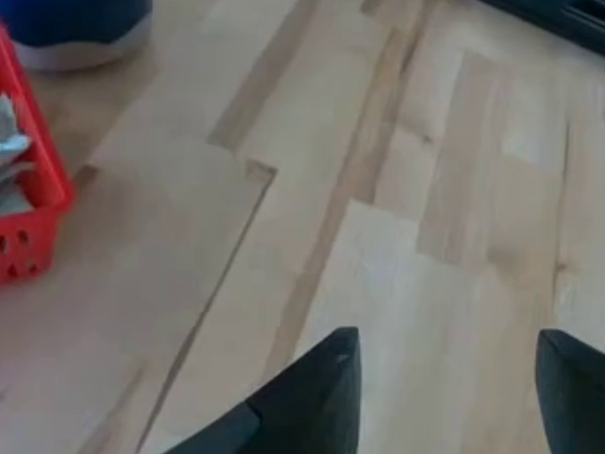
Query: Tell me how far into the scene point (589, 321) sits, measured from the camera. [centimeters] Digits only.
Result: 31.0
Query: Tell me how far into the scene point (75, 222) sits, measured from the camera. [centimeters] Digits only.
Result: 28.9
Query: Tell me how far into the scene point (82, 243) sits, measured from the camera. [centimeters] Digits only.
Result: 28.2
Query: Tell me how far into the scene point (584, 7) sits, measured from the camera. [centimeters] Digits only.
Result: 50.5
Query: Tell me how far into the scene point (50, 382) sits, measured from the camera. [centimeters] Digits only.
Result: 24.3
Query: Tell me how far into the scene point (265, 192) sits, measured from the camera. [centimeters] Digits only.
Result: 32.2
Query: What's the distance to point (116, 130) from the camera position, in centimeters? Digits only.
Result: 32.7
